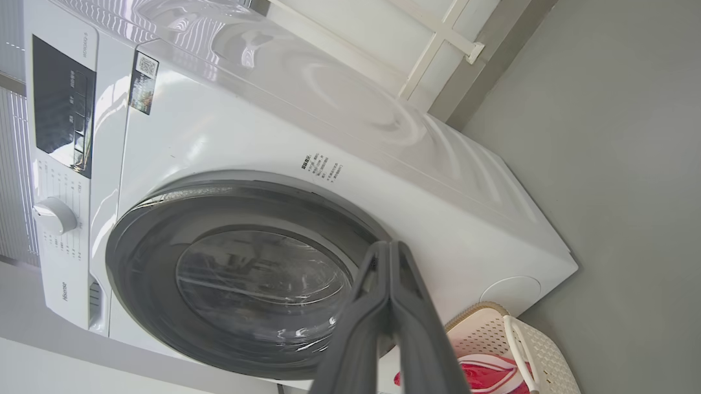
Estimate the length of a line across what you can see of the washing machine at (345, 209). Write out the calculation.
True size ≈ 78.1 cm
Edges: (29, 130), (576, 267)
Size in pixels = √((576 - 29)² + (267 - 130)²) = 564 px
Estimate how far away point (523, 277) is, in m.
0.511
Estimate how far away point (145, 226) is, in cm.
40.5
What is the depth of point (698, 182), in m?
0.432
